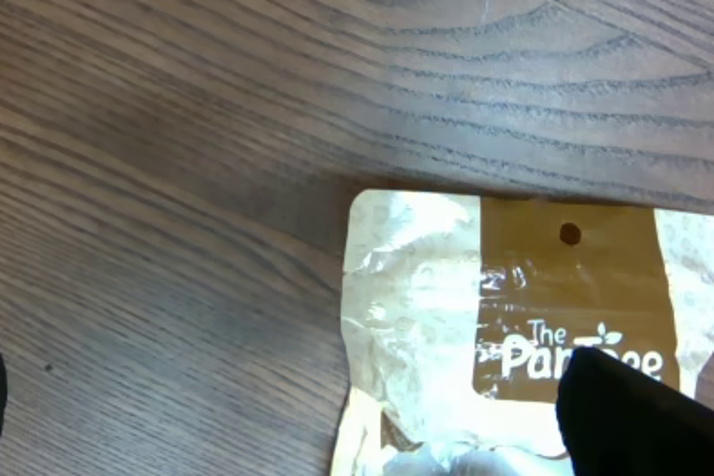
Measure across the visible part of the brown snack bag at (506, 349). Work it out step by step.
Real span: about 12.6 cm
Opposite edges: (346, 339), (705, 363)
Span in pixels = sqrt((705 - 346)^2 + (363 - 339)^2) = 360 px
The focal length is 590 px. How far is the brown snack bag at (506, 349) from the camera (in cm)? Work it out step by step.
Distance = focal length * real span / span in pixels = 590 * 12.6 / 360 = 20.6 cm
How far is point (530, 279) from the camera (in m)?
0.191
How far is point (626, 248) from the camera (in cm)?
20.1
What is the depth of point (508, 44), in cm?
22.2
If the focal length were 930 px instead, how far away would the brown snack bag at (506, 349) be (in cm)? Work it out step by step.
Distance = focal length * real span / span in pixels = 930 * 12.6 / 360 = 32.5 cm
